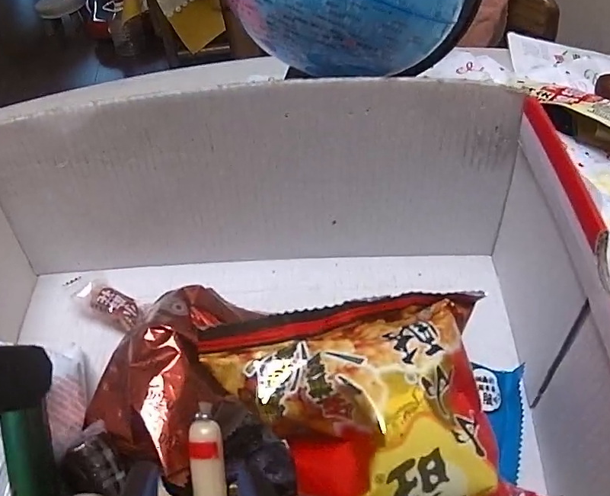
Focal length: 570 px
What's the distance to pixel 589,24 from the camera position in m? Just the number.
0.871
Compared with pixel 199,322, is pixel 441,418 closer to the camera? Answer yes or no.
yes
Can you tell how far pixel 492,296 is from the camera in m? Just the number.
0.300
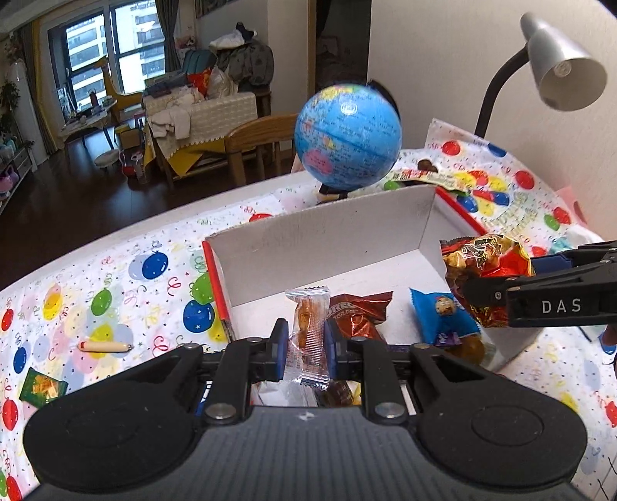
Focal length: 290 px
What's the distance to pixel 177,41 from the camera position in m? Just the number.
3.073
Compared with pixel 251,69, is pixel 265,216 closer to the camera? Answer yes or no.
yes
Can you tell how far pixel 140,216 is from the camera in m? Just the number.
1.692
